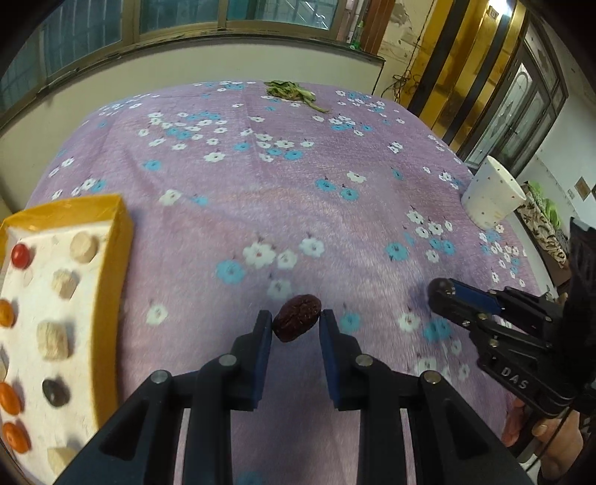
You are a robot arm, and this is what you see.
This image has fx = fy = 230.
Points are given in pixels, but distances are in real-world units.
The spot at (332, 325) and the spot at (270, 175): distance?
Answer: 19.9 cm.
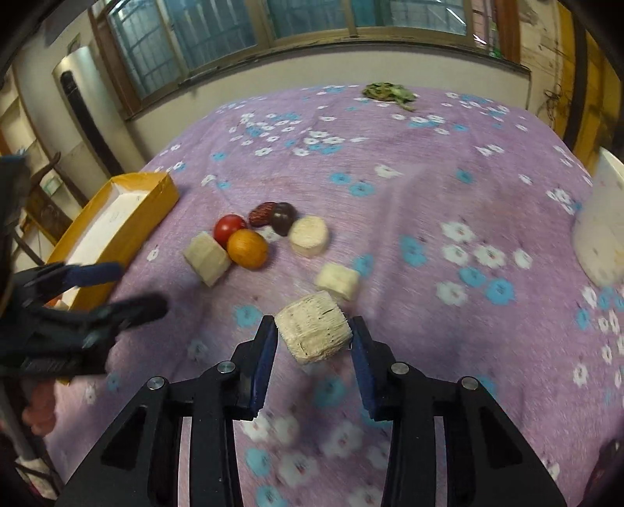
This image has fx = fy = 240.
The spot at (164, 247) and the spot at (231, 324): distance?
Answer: 14.0 cm.
